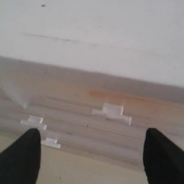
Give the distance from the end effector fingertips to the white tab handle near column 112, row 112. It measures 4.3 cm.
